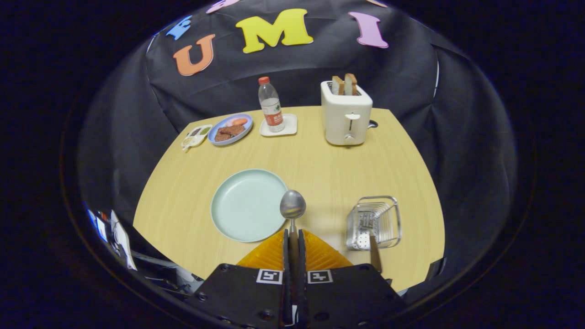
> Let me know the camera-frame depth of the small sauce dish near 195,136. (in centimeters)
56.7cm
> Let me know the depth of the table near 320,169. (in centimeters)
39.4cm
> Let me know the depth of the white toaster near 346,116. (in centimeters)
33.0cm
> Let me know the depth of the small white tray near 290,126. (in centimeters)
53.5cm
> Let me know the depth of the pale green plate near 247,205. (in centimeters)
33.8cm
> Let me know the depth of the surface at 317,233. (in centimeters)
28.0cm
